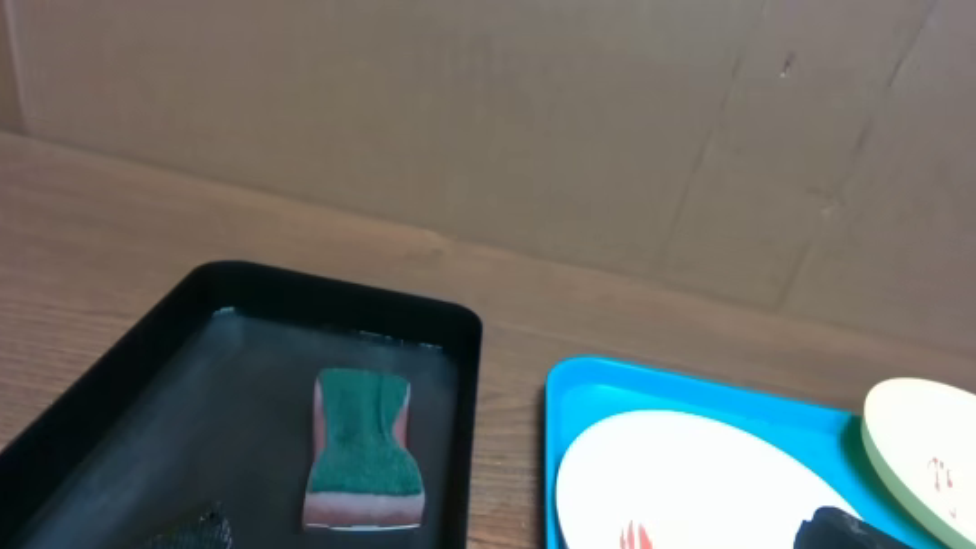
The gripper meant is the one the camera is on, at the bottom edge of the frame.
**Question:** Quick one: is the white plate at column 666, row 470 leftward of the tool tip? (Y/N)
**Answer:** N

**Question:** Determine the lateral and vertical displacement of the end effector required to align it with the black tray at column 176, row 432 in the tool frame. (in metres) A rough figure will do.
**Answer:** Left 0.18 m, then down 0.11 m

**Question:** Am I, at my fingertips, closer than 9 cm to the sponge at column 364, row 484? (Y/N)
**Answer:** N

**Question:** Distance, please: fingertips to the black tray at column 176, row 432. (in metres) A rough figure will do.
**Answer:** Roughly 0.27 m

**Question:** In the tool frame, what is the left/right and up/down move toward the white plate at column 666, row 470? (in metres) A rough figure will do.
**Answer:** Right 0.09 m, then down 0.17 m

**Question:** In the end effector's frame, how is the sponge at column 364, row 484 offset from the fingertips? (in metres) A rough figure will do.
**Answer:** Left 0.07 m, then down 0.11 m, then forward 0.14 m

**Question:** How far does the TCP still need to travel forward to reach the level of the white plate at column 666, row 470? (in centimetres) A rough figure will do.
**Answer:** Roughly 21 cm

